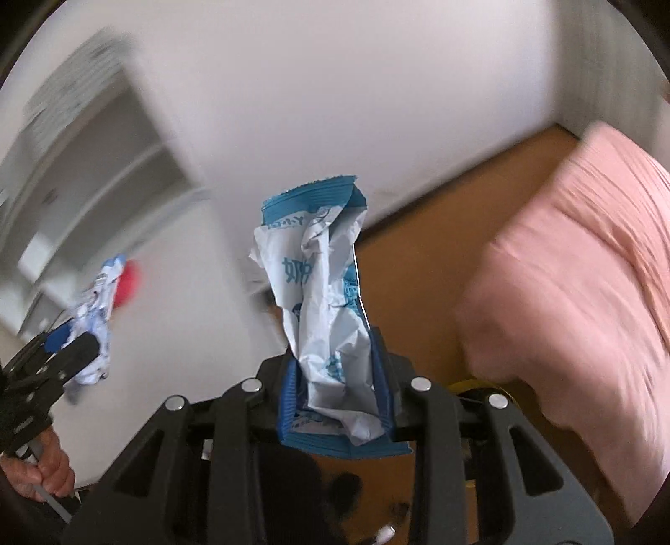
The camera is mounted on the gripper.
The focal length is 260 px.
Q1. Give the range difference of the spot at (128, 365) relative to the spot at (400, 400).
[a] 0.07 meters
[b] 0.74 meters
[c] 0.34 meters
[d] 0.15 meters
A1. [d] 0.15 meters

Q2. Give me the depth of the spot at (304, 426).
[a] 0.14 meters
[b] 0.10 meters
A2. [b] 0.10 meters

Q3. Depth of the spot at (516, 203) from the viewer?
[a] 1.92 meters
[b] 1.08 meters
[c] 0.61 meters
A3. [b] 1.08 meters

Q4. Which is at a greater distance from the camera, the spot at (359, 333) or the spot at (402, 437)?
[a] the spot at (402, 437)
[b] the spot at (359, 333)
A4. [b] the spot at (359, 333)

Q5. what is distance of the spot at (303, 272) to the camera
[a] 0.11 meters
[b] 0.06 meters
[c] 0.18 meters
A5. [a] 0.11 meters

